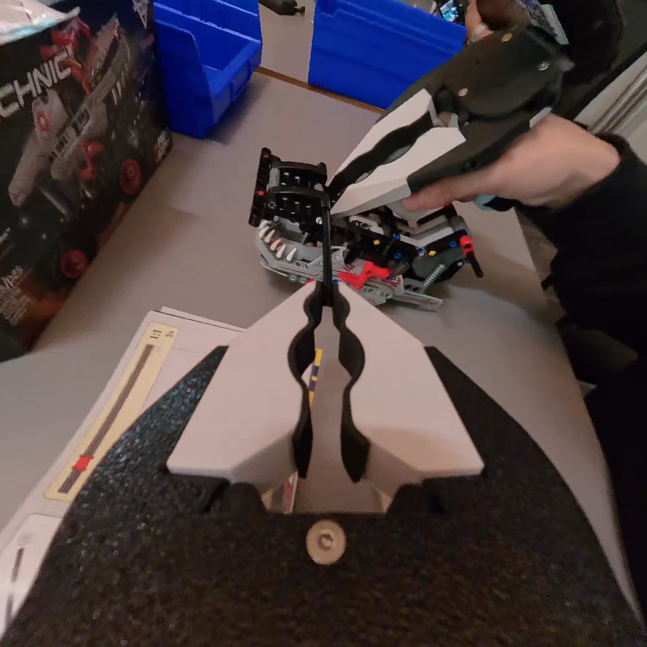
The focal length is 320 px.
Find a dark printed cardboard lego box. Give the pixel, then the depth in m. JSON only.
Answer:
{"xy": [39, 151], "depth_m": 0.180}

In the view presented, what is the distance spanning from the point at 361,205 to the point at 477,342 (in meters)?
0.172

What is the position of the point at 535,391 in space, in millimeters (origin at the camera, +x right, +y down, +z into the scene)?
(191, 60, 287)

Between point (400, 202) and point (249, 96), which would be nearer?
point (400, 202)

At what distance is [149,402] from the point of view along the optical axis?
0.209 metres

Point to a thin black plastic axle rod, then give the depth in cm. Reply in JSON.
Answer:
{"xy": [328, 250], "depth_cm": 17.7}

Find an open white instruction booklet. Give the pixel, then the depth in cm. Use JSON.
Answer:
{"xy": [160, 355], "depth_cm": 22.6}

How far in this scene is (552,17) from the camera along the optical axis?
15.9 centimetres

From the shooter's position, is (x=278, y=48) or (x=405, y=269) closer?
(x=405, y=269)

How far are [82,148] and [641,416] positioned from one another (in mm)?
452

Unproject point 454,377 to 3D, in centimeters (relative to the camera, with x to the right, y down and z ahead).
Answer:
(3.5, 1.4, 8.6)

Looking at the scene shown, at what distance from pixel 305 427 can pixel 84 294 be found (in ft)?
0.789

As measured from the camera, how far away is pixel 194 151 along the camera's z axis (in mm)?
361

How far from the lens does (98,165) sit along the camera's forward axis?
0.764 feet

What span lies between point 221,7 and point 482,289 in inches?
19.34

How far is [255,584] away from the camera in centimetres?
4.6

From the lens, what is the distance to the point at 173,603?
44 mm

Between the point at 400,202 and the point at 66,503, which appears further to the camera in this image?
the point at 400,202

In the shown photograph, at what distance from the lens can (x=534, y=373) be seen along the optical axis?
0.298 metres

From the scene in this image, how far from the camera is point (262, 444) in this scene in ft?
0.227
